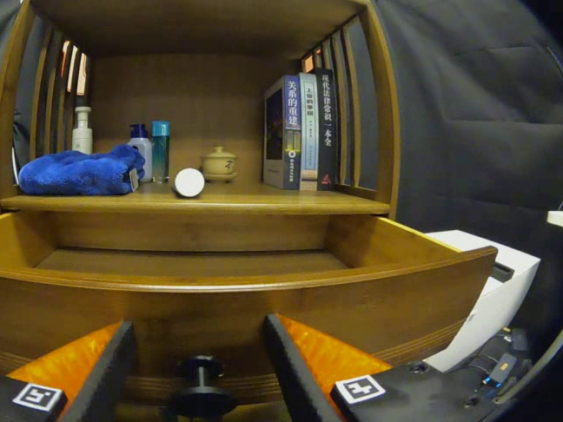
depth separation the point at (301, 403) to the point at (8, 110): 5.4 inches.
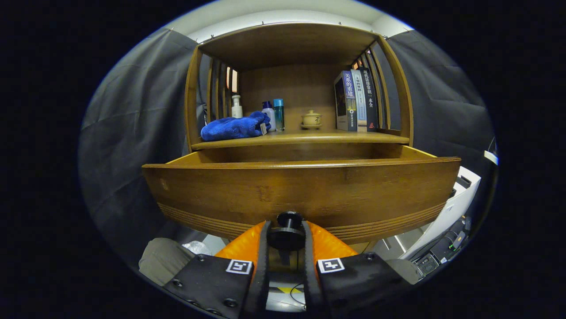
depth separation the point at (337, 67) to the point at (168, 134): 9.9 inches.
